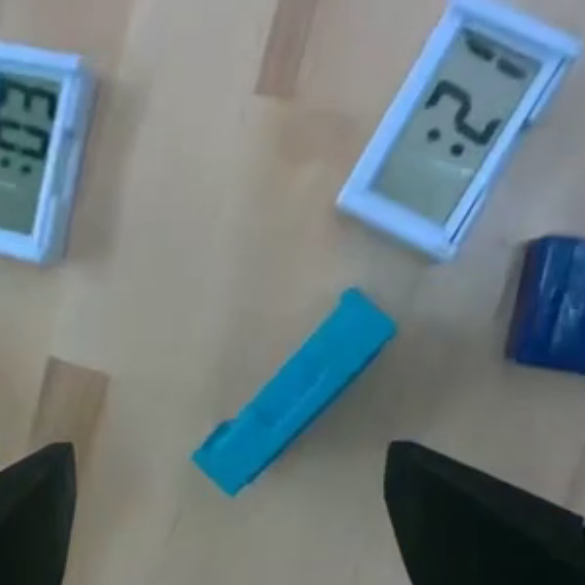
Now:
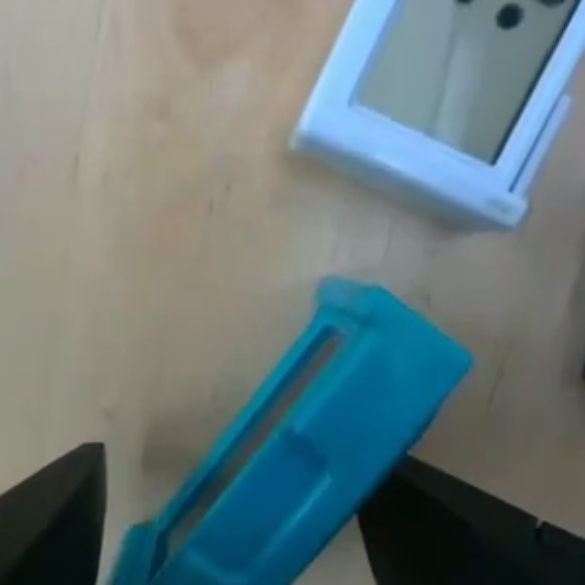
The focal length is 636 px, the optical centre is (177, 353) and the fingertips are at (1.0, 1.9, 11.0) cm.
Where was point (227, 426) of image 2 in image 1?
[284, 363]
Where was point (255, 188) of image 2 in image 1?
[314, 233]
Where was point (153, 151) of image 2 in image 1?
[259, 209]
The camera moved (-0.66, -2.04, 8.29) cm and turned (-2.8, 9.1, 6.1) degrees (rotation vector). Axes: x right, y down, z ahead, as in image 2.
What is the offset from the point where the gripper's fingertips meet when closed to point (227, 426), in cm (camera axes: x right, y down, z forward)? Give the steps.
Match in image 1: (284, 363)
Lens distortion: small
With the camera's turn undone = (284, 363) rotated by (2.8, -9.1, -6.1) degrees = (181, 326)
Shift in y = 326 - 426 = -100 px
Pixels from centre = 326 - 353 = -27 px
Depth = (focal length * move down - pixels from centre * move ahead) / shift = (636 * (-2.04) - (-27) * 8.29) / (-100) = (-1297.44 - (-223.83)) / (-100) = -1073.61 / (-100) = 10.7 cm
Right of the camera = (x - centre x) * depth / focal length = (227 - 177) * 10.7 / 636 = 0.8 cm
Down from the camera = (y - centre y) * depth / focal length = (426 - 353) * 10.7 / 636 = 1.2 cm
From the fingertips = (right, down, depth) - fingertips = (0.8, 1.2, 10.7) - (1.0, 1.9, 11.0) = (-0.2, -0.7, -0.3) cm
Would closing now pinch that exact spot? yes
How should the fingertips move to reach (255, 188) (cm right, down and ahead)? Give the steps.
Match in image 1: (314, 233)
Lens distortion: small
With the camera's turn undone = (314, 233) rotated by (2.8, -9.1, -6.1) degrees = (197, 195)
Shift in x = 197 - 255 = -58 px
Pixels from centre = 197 - 177 = 20 px
Depth = (focal length * move right - pixels from centre * move ahead) / shift = (636 * (-0.66) - 20 * 8.29) / (-58) = (-419.76 - 165.8) / (-58) = -585.56 / (-58) = 10.1 cm
Right of the camera = (x - centre x) * depth / focal length = (255 - 177) * 10.1 / 636 = 1.2 cm
Down from the camera = (y - centre y) * depth / focal length = (188 - 353) * 10.1 / 636 = -2.6 cm
From the fingertips = (right, down, depth) - fingertips = (1.2, -2.6, 10.1) - (1.0, 1.9, 11.0) = (0.2, -4.5, -0.9) cm
Would closing now pinch that exact spot? no
